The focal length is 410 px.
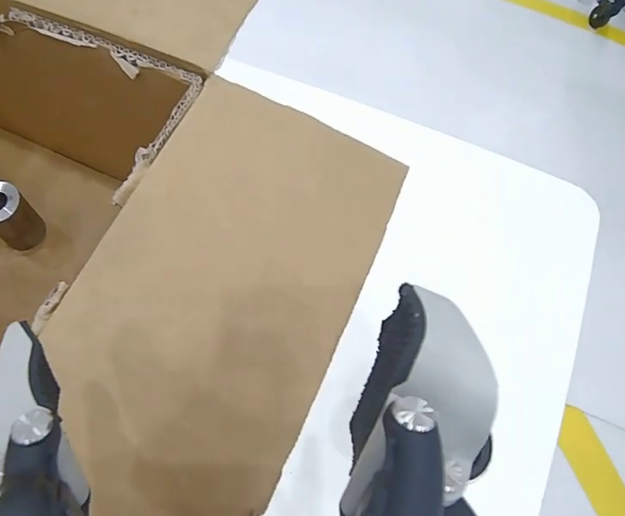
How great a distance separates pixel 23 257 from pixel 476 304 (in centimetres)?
39.9

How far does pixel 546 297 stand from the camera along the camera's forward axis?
392 millimetres

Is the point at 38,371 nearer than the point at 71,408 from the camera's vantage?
Yes

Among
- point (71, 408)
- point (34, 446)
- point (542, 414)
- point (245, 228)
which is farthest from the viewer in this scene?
point (542, 414)

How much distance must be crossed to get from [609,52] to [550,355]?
173.0cm

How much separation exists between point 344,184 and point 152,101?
14.1 centimetres

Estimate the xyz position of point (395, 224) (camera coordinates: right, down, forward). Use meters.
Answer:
(0.073, -0.031, 0.402)

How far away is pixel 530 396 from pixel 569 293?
10.6 centimetres

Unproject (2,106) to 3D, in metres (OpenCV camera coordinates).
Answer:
(-0.280, -0.142, 0.335)

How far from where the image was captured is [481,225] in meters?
0.415

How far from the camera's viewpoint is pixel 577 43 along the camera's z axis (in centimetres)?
163.4

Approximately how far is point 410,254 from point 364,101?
3.484 ft

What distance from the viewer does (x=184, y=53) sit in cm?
23.3

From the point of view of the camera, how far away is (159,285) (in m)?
0.177

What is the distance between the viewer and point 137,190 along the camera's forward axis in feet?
0.644

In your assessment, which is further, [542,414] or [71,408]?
[542,414]

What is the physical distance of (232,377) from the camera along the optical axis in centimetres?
16.5

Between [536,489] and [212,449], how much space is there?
0.287 metres

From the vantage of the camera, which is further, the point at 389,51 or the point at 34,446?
the point at 389,51

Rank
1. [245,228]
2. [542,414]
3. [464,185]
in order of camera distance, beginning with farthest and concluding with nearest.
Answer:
[464,185] > [542,414] > [245,228]

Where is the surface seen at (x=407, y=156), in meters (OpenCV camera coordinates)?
(0.091, -0.101, 0.438)

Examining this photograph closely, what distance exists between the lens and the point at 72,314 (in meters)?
0.165

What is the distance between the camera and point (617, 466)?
92.2 centimetres
